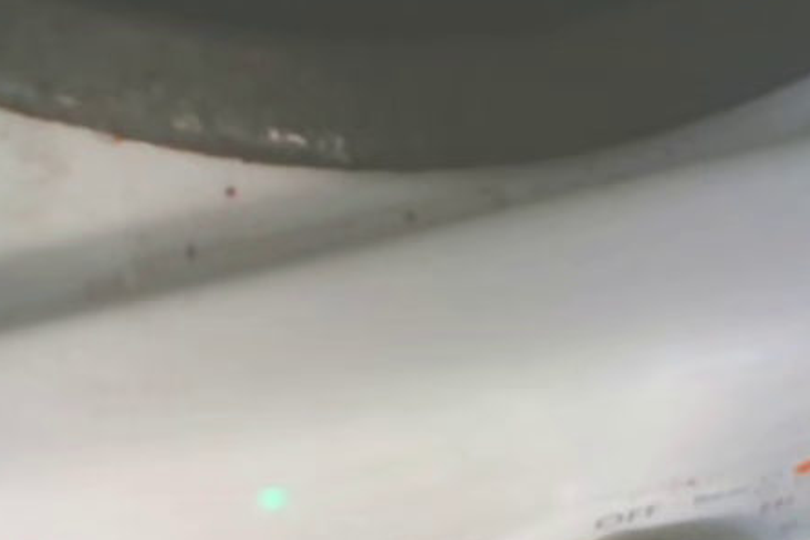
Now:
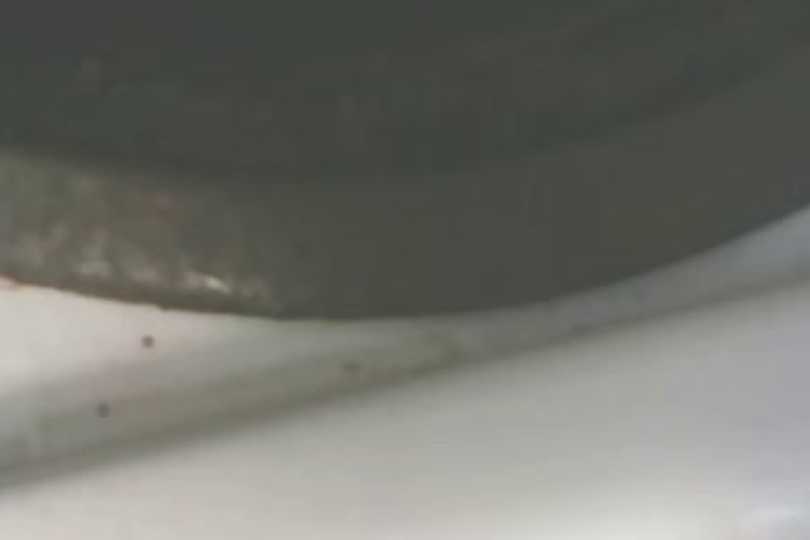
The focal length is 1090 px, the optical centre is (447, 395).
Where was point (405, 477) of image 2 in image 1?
[461, 303]
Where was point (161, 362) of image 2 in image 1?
[242, 209]
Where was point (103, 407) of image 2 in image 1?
[190, 249]
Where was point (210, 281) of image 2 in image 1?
[289, 135]
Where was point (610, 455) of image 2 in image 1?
[641, 286]
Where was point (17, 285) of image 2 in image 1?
[117, 140]
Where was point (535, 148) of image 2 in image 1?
[576, 19]
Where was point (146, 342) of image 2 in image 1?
[230, 191]
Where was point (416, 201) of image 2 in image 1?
[471, 63]
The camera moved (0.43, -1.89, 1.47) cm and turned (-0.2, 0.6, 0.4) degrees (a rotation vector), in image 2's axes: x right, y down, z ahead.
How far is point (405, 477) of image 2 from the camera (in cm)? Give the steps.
Match in image 1: (461, 303)
Lens distortion: small
Corrected for the turn = (461, 303) rotated by (0.2, -0.6, -0.4) degrees = (449, 299)
Disparity in y = 299 - 477 = -178 px
Pixels from centre = 299 - 395 = -96 px
Depth = (focal length · move down - pixels from centre · move ahead) / disparity = (1090 · (-1.89) - (-96) · 1.47) / (-178) = (-2060.1 - (-141.12)) / (-178) = -1918.98 / (-178) = 10.8 cm
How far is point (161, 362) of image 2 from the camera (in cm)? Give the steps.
Match in image 1: (242, 209)
Lens distortion: small
Corrected for the turn = (242, 209) rotated by (0.2, -0.6, -0.4) degrees = (229, 206)
Disparity in y = 206 - 362 = -156 px
Pixels from centre = 206 - 395 = -189 px
Depth = (focal length · move down - pixels from centre · move ahead) / disparity = (1090 · (-1.89) - (-189) · 1.47) / (-156) = (-2060.1 - (-277.83)) / (-156) = -1782.27 / (-156) = 11.4 cm
